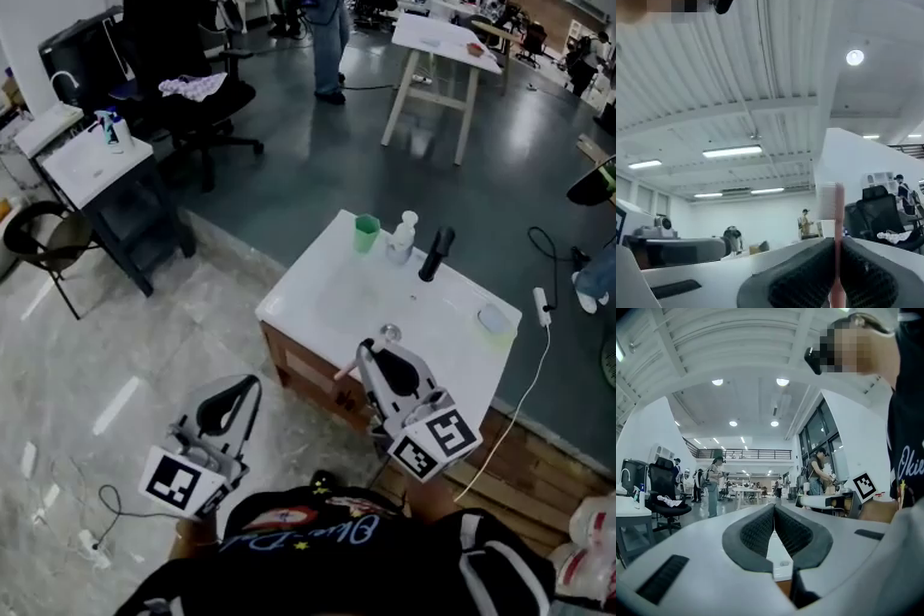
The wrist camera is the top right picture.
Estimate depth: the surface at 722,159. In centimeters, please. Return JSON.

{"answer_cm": 416.1}

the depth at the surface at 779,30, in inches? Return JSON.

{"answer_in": 55.9}

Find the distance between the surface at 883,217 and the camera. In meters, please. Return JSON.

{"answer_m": 1.313}

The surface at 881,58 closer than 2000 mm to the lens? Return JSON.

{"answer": false}

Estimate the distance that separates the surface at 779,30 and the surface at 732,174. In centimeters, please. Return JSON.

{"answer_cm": 428.0}

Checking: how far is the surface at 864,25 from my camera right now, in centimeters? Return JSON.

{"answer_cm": 318.6}

